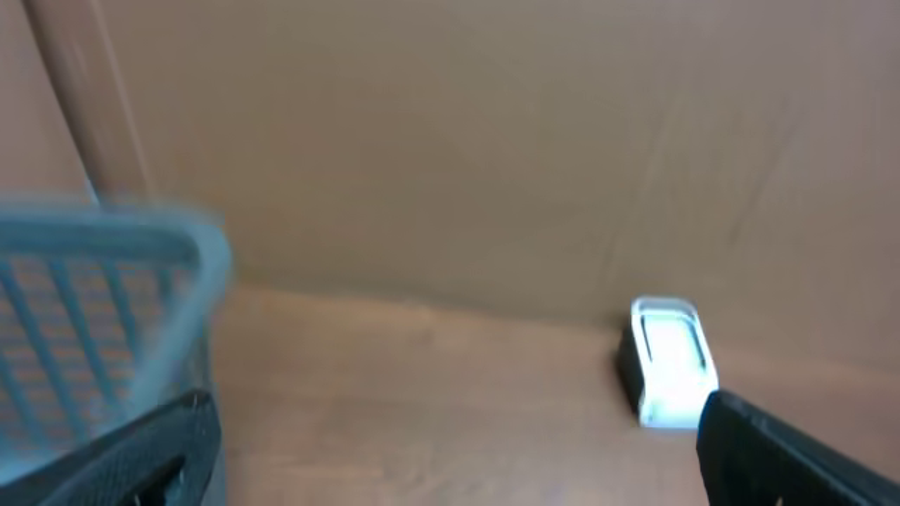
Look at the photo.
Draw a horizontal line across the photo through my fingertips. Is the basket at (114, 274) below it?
No
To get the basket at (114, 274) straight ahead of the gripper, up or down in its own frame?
Down
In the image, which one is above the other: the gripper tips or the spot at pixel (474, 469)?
The gripper tips
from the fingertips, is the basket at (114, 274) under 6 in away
No
